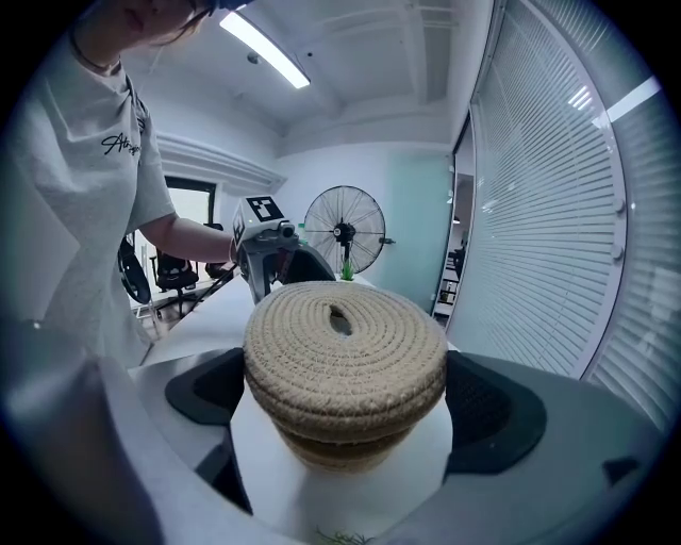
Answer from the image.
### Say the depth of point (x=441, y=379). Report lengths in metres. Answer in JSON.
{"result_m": 0.08}

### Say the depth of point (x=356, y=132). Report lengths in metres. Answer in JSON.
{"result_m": 2.04}

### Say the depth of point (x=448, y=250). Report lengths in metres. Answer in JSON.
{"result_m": 1.85}

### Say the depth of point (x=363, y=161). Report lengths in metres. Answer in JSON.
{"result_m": 2.08}

